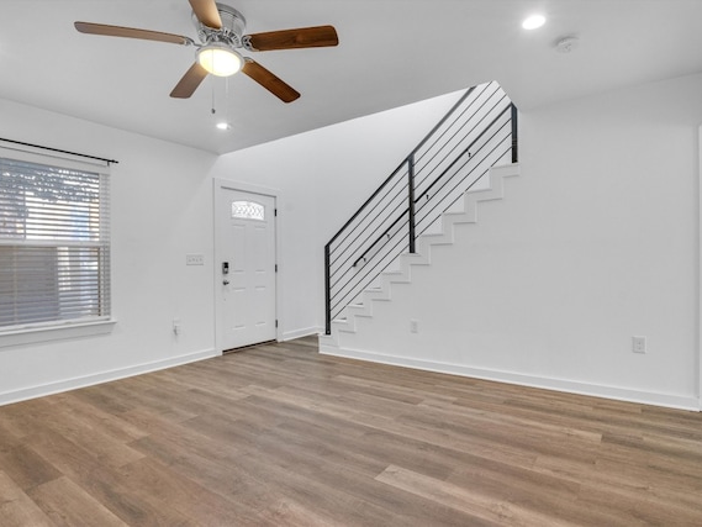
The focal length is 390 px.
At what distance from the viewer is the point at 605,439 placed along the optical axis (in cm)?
248

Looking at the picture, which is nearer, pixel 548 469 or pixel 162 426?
pixel 548 469

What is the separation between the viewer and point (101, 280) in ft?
13.0

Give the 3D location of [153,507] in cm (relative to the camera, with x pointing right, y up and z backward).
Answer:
(-93, -115, -187)

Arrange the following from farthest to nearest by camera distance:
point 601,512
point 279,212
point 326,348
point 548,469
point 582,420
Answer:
1. point 279,212
2. point 326,348
3. point 582,420
4. point 548,469
5. point 601,512

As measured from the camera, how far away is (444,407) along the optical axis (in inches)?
121

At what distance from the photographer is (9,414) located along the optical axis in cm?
310

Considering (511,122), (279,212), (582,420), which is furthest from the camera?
(279,212)

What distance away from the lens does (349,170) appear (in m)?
6.05

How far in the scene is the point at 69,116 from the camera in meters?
3.73

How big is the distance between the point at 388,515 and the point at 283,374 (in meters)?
2.44

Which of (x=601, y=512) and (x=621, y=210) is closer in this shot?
(x=601, y=512)

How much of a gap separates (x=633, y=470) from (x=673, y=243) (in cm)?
184

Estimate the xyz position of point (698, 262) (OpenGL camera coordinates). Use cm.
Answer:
(262, 1, -294)

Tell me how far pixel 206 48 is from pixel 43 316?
9.75 ft

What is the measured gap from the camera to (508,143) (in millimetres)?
4147

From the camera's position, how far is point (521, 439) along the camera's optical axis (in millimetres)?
2503

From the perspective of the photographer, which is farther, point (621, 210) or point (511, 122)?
point (511, 122)

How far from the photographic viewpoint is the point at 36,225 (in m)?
3.50

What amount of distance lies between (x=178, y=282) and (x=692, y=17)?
489cm

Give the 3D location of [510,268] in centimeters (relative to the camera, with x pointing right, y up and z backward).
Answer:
(150, -5, -368)

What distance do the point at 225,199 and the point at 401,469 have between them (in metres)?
3.99

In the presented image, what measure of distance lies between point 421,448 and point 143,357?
10.6ft
